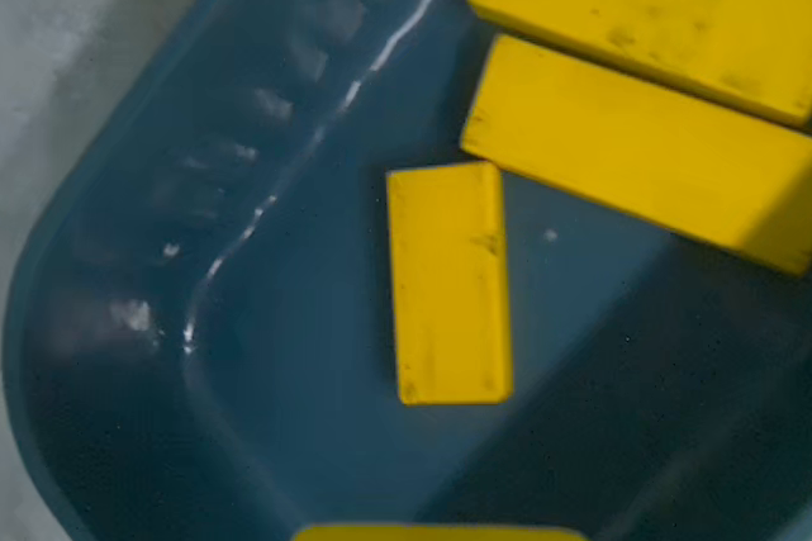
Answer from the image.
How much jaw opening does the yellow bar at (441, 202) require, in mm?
~30 mm
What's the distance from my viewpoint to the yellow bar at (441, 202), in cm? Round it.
~22 cm
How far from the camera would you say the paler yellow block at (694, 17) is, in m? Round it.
~0.21 m
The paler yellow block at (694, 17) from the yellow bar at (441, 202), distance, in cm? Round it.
~8 cm
